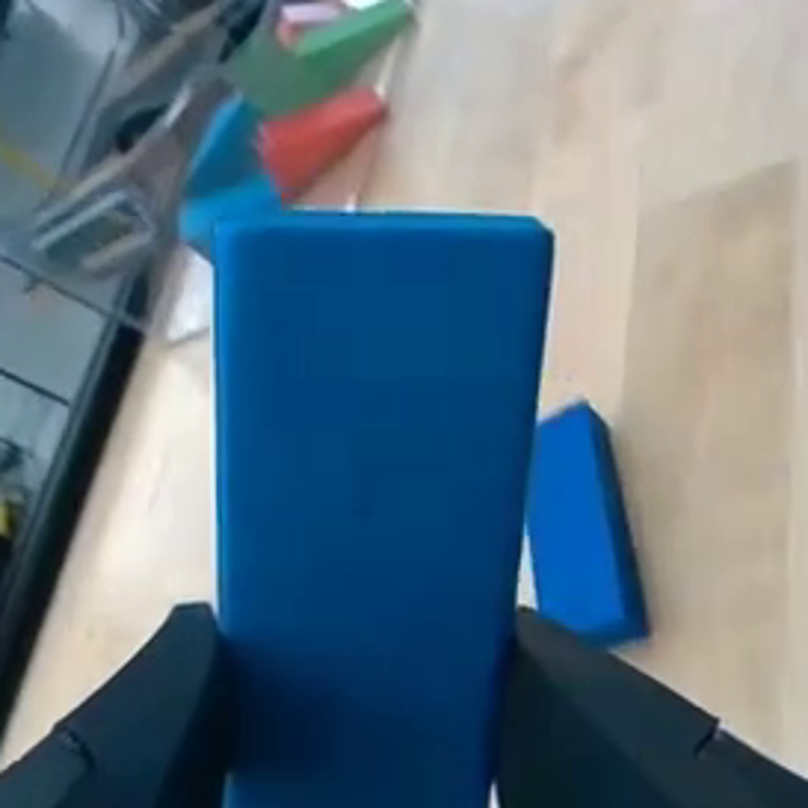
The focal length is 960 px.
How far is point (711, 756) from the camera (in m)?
0.069
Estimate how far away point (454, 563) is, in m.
0.088
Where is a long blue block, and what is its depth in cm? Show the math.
Position in the image: (380, 327)
Opposite edges: (220, 609), (513, 609)
Size in pixels = 513 - 220 = 293 px
Physical size ≈ 2.8 cm
Distance = focal length * physical size / size in pixels = 960 * 2.8 / 293 = 9.2 cm
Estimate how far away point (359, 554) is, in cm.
8.9
